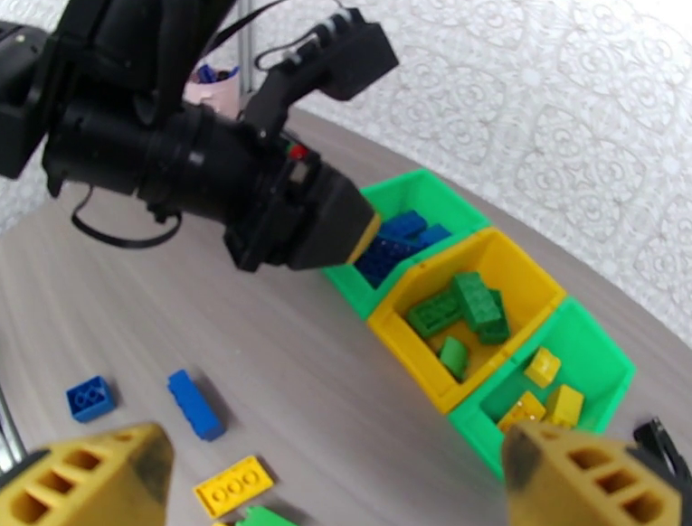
**Question:** How far off is the point at x=481, y=305 from whoever took this picture? (Unit: cm) Just the number.
**Answer:** 37.1

**Question:** The point at x=68, y=407: less than 60 cm from camera? Reply YES or NO.
**Answer:** YES

**Question:** Depth-wise, how much farther is the point at x=439, y=171 than the point at x=497, y=488? (Unit: cm) Just the number.
**Answer:** 35.4

